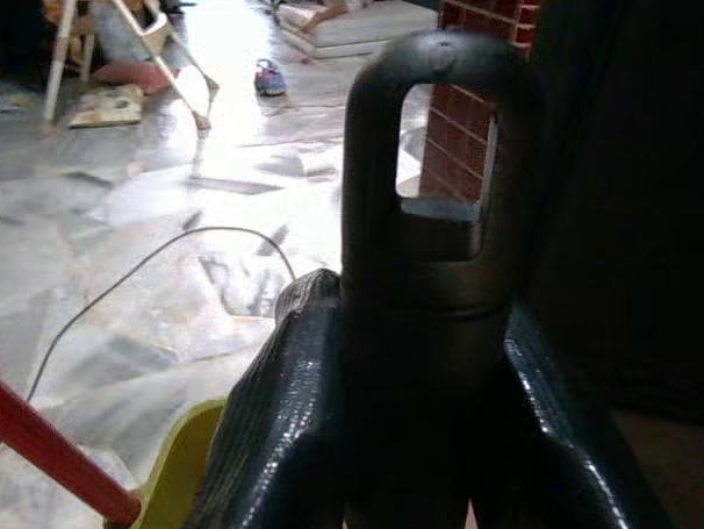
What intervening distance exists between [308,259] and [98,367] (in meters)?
0.568

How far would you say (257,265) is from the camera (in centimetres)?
128.5

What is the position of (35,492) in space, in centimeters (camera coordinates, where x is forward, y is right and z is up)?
(82.6, -55.3, -39.8)

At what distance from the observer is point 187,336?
3.577 ft

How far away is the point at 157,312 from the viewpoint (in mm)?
1146

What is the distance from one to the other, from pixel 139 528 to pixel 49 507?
1.687ft

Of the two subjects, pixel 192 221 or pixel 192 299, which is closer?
pixel 192 299

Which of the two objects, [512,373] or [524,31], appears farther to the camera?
[524,31]

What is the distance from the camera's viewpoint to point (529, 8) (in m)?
0.565

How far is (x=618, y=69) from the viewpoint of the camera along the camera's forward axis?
0.583 m

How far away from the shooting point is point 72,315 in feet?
3.711

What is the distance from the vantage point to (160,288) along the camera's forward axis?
3.970 ft

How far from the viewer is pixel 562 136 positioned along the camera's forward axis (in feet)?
2.123

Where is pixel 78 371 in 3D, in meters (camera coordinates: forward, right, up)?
(1.009, -0.587, -0.229)

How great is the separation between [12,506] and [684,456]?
1.216 m

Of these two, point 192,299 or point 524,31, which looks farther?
point 192,299

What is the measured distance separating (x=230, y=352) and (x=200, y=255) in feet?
1.224

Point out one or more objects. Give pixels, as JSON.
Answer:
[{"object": "thin cable", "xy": [157, 251]}]
